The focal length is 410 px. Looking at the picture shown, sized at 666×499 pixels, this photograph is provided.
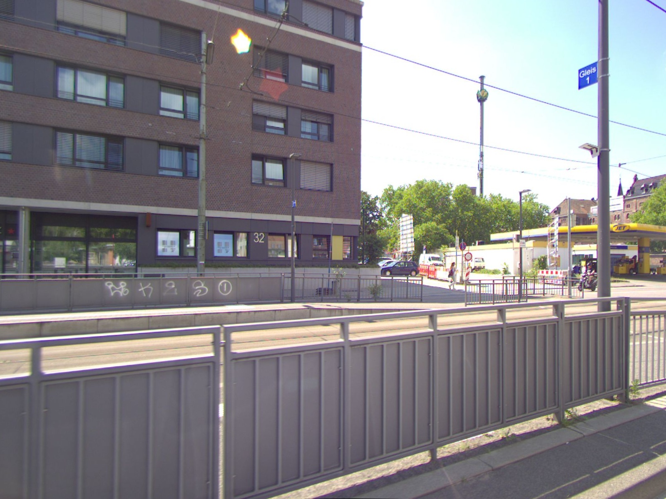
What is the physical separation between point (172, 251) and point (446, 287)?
15130mm

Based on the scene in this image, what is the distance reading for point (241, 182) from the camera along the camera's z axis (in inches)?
886

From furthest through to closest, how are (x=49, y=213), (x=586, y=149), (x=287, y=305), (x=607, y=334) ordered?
(x=49, y=213)
(x=287, y=305)
(x=586, y=149)
(x=607, y=334)

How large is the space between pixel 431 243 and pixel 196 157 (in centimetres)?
5848

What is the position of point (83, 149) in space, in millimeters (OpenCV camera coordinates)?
(-11527, -4452, 19681)

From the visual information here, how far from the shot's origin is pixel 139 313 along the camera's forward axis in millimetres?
9563

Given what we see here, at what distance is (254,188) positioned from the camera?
897 inches

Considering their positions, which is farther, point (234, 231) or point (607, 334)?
point (234, 231)

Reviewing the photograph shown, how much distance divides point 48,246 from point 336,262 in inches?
567

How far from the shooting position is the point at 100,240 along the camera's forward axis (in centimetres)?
2154

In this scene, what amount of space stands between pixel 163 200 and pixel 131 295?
1037 centimetres

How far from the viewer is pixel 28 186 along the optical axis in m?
18.5

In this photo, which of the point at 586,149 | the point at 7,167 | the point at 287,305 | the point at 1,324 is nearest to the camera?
the point at 586,149

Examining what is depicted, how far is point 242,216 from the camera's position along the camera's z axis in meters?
22.6

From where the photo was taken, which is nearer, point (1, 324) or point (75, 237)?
point (1, 324)

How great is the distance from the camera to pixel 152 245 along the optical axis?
2072 cm

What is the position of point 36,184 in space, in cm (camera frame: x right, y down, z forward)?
(-1295, -274, 1867)

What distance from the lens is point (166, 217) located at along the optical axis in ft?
68.6

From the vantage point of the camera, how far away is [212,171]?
71.7ft

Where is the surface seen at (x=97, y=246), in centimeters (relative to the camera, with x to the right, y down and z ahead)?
(-1194, -15, 2145)

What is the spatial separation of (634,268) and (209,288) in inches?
2283

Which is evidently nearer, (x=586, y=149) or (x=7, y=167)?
(x=586, y=149)

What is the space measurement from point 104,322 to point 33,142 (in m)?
13.8
